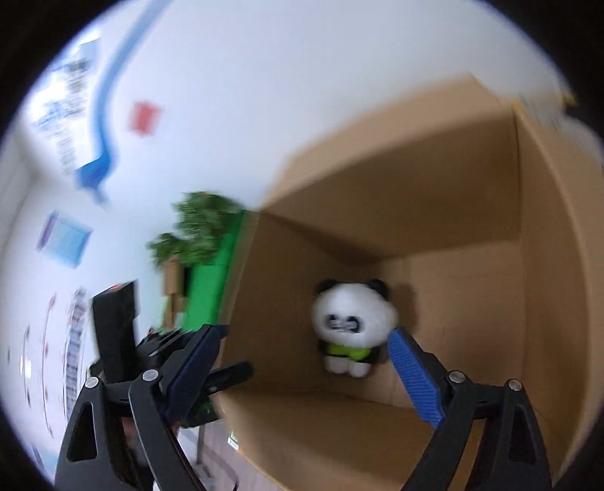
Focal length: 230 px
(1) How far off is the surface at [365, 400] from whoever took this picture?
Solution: About 0.356 m from the camera.
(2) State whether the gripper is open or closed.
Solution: Open.
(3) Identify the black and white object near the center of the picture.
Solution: It is a toy panda with a bit of bright green around its neck.
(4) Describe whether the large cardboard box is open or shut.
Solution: The large cardboard box is open.
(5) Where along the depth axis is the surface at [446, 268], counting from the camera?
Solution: Looks like 0.345 m.
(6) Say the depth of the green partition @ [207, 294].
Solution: Maybe 1.095 m.
